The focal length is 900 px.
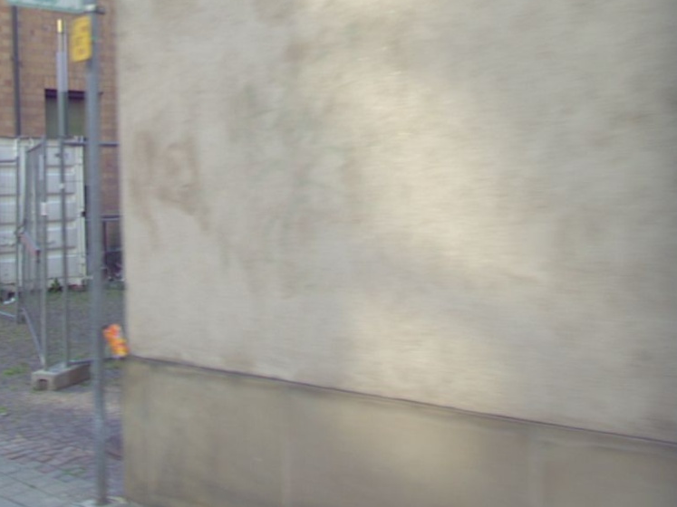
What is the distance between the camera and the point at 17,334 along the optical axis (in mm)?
9523

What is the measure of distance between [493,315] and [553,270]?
0.26 meters

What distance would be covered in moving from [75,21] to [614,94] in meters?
2.41

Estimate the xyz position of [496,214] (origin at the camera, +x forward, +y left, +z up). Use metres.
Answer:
(3.18, -0.50, 0.13)

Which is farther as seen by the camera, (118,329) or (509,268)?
(118,329)

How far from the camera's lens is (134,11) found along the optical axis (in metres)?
4.10

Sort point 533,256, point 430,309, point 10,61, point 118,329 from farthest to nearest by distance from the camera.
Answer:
1. point 10,61
2. point 118,329
3. point 430,309
4. point 533,256

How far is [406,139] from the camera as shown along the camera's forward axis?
133 inches

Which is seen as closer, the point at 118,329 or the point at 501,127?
the point at 501,127

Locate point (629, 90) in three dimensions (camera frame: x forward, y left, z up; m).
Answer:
(2.92, -0.84, 0.48)

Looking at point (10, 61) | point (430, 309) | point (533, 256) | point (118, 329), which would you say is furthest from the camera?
point (10, 61)

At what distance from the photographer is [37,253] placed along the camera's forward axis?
822 cm

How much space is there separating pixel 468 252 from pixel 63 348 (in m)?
6.36

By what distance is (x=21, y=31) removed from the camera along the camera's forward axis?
16.4 m

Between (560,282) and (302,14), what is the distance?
1.39 metres

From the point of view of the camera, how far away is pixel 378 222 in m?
3.47

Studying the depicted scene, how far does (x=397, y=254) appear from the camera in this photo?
3.41 meters

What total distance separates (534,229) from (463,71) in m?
0.57

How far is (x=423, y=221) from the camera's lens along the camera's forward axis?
11.0 ft

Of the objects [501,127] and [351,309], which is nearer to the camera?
[501,127]

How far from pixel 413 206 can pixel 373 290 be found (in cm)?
34

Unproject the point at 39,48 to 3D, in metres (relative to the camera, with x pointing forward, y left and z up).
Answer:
(16.65, 5.75, 3.87)

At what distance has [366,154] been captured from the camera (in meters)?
3.47
